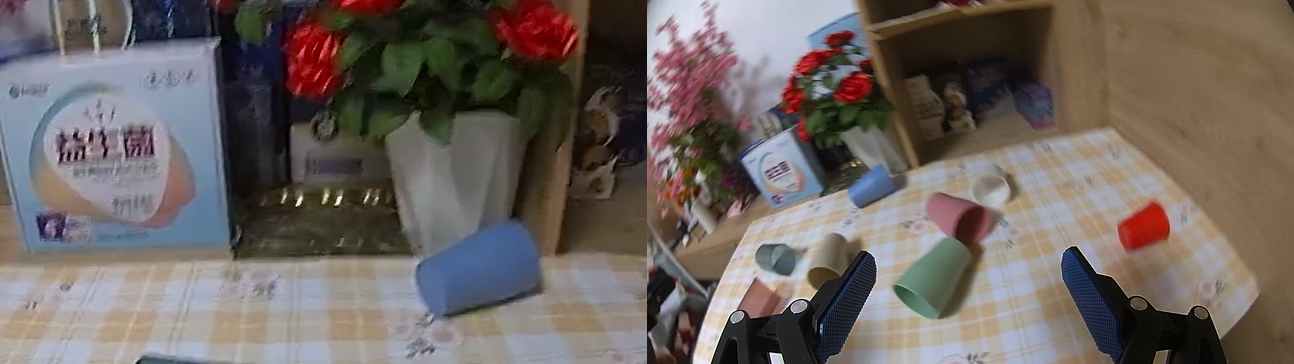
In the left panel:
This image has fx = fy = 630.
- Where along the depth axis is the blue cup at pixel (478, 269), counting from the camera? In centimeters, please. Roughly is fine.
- around 55 cm
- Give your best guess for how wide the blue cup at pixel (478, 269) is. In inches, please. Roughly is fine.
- around 3 in
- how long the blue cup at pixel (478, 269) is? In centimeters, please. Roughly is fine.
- around 12 cm
